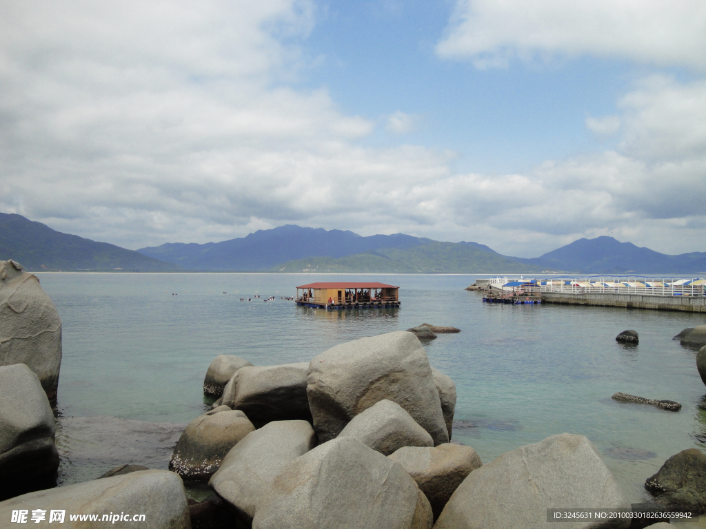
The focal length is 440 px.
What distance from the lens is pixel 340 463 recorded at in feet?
17.5

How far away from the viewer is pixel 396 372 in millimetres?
8805

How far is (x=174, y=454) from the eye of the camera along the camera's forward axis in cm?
978

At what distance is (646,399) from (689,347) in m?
16.5

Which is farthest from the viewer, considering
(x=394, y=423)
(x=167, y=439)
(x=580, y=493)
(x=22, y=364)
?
(x=167, y=439)

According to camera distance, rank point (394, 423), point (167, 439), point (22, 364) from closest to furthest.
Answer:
point (394, 423)
point (22, 364)
point (167, 439)

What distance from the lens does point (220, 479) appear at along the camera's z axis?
7469mm

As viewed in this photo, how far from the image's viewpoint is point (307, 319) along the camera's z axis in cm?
4853

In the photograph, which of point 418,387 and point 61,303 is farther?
point 61,303

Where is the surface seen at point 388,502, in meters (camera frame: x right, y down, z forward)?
(0.44, 2.98, 5.55)

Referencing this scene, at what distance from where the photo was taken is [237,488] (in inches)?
283

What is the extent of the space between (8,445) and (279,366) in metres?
5.53

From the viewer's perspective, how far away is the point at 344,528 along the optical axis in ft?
16.7

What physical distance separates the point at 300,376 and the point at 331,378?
274cm

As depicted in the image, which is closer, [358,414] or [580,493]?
[580,493]

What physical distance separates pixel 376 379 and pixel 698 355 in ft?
45.5

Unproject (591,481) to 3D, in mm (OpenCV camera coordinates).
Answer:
(3002, 2742, 5594)

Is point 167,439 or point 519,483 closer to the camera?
point 519,483

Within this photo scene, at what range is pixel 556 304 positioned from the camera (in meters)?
68.4

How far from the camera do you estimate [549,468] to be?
5902 mm

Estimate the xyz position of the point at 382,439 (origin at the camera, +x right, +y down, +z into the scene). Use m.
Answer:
(0.48, 2.84, 7.21)

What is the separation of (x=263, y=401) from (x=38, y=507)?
571cm

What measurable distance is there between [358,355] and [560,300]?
2650 inches
